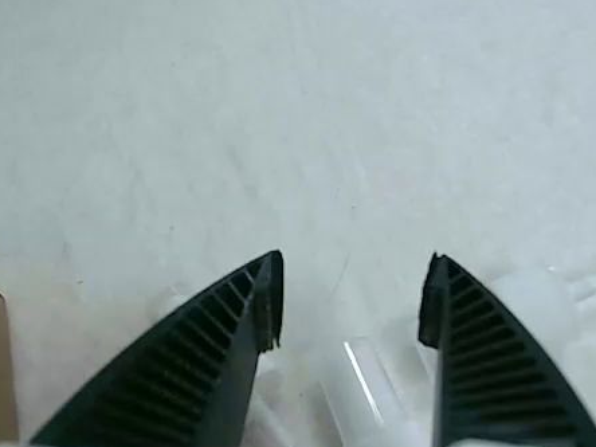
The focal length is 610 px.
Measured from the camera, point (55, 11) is 291 millimeters away.
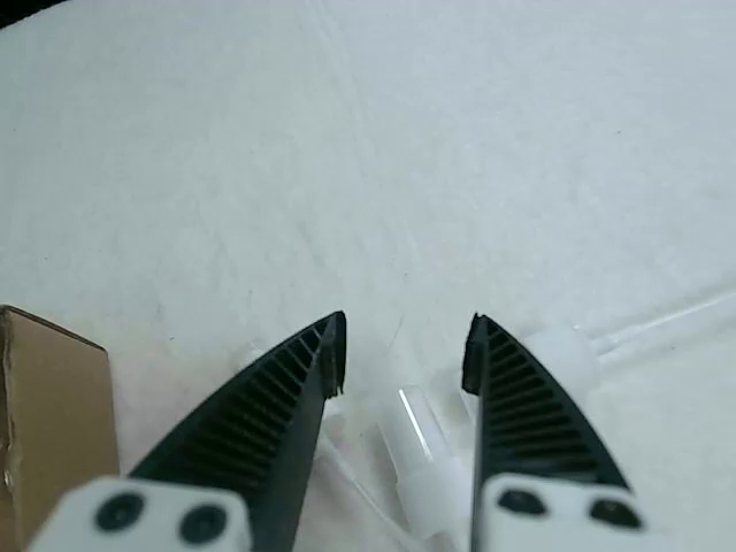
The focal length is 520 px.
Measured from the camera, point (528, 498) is 84 millimeters away.
